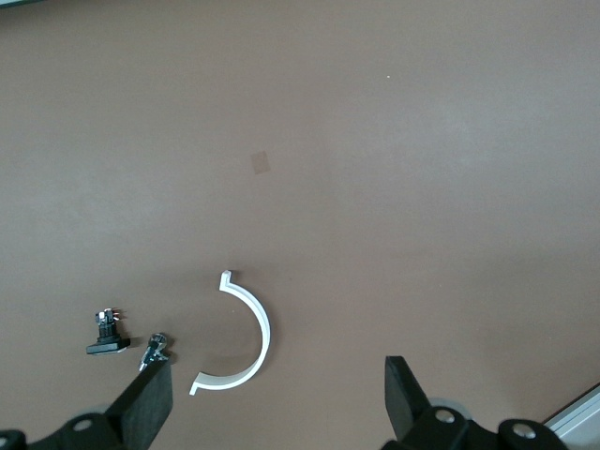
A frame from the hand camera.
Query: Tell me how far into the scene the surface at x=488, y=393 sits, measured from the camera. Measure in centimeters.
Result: The estimated depth of the surface at x=488, y=393 from the camera is 53.3 cm.
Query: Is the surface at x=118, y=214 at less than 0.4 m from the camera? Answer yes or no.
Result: no
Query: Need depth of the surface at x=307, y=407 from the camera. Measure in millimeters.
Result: The camera sees the surface at x=307, y=407 at a depth of 554 mm.
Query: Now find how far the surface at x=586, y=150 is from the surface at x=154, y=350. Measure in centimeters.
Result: Measured in 3D, the distance from the surface at x=154, y=350 to the surface at x=586, y=150 is 68.2 cm.
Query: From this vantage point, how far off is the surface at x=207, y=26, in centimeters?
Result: The surface at x=207, y=26 appears at a camera distance of 51.5 cm.
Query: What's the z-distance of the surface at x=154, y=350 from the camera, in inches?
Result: From where the picture was taken, the surface at x=154, y=350 is about 21.5 in away.
